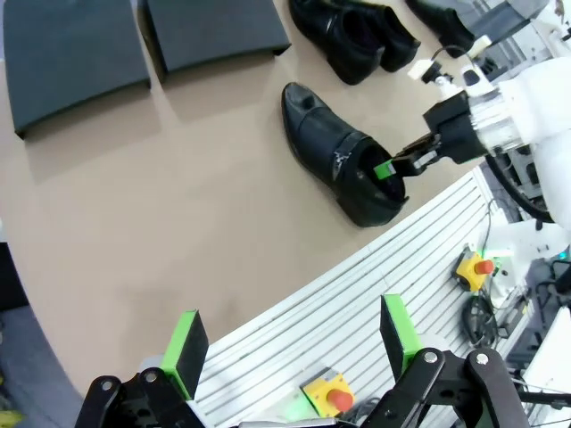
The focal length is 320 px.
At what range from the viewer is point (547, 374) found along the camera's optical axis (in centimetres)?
70.3

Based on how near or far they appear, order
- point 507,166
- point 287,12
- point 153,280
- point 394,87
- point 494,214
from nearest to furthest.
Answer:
point 153,280 < point 287,12 < point 394,87 < point 494,214 < point 507,166

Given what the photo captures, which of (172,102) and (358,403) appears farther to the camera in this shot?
(358,403)

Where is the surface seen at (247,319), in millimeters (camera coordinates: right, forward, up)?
(-55, 443, -142)

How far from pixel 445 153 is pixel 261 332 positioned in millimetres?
439

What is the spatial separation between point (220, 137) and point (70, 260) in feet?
0.944

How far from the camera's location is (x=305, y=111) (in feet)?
1.627

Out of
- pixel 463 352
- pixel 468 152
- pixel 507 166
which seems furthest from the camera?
pixel 507 166

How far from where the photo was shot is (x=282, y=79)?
0.544m

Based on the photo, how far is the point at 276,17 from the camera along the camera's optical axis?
1.575ft

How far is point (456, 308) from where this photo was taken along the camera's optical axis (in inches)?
29.79

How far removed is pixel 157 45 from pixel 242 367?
56.8 centimetres

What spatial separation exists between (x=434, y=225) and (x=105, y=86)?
774mm

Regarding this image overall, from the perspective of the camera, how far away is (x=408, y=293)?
71.1cm

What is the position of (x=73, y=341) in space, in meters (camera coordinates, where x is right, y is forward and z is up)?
(-0.289, 0.351, -0.165)

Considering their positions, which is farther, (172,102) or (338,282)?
(338,282)

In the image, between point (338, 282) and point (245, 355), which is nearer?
point (245, 355)

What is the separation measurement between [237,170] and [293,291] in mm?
199

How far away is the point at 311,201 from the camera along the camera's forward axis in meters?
0.515

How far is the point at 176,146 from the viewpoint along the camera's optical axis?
45.6 centimetres

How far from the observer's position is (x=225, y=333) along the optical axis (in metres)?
0.428

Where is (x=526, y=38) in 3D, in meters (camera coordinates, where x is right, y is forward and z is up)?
(2.887, 2.667, 2.175)

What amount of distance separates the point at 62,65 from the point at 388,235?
715 mm
